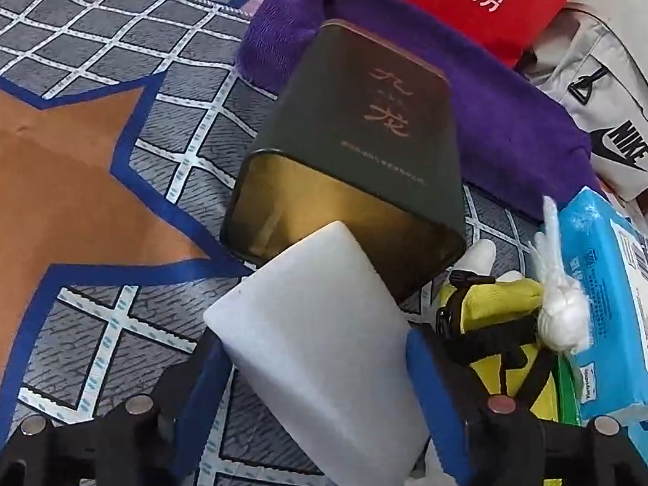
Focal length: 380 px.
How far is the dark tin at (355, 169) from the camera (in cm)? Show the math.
True size ≈ 7.5 cm
Endpoints: (264, 125), (464, 223)
Apparent size = √((464 − 264)² + (223 − 125)²) = 223 px
Depth = focal length × true size / apparent size = 380 × 7.5 / 223 = 12.8 cm
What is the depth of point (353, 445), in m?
0.097
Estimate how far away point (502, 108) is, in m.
0.357
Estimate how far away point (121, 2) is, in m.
0.214
